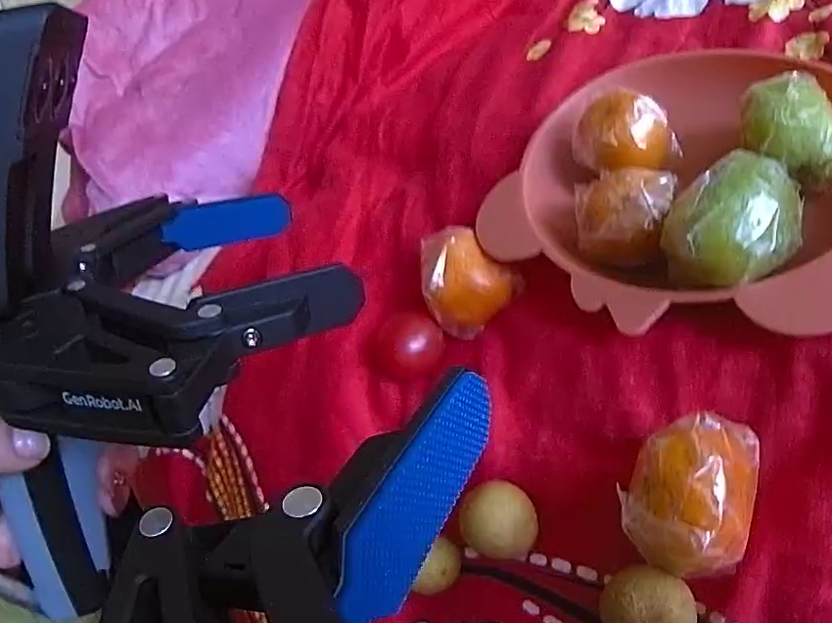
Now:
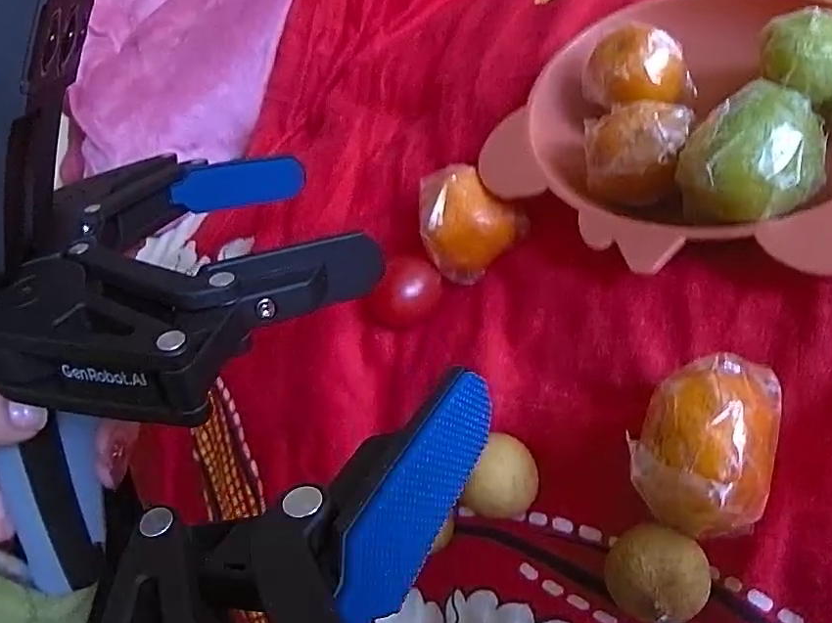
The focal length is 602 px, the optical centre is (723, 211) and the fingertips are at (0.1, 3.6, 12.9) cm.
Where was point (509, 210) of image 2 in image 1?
[506, 271]
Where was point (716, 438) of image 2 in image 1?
[698, 489]
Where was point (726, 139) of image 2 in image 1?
[706, 210]
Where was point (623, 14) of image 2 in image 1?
[610, 76]
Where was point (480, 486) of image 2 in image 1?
[482, 528]
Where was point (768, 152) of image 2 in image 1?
[746, 221]
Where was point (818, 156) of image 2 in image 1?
[794, 222]
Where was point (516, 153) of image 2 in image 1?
[511, 215]
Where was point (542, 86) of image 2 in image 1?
[535, 149]
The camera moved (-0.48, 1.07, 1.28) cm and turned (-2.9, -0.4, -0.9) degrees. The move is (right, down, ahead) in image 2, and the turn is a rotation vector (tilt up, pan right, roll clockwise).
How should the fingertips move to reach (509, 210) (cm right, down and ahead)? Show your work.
Match in image 1: (506, 271)
Lens distortion: too large to triangulate
Depth by eye ≈ 21.3 cm
Right of the camera ≈ -7.9 cm
Down from the camera ≈ 0.0 cm
From the fingertips = (right, down, depth) - fingertips = (-7.9, 0.0, 21.3) - (0.1, 3.6, 12.9) = (-8.0, -3.6, 8.4) cm
Is that point where the fingertips would close? no
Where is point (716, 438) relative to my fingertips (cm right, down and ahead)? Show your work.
Match in image 1: (698, 489)
Lens distortion: too large to triangulate
Depth by eye ≈ 12.6 cm
Right of the camera ≈ -0.2 cm
Down from the camera ≈ 5.0 cm
From the fingertips = (right, down, depth) - fingertips = (-0.2, 5.0, 12.6) - (0.1, 3.6, 12.9) = (-0.3, 1.4, -0.3) cm
Is that point where the fingertips would close? maybe
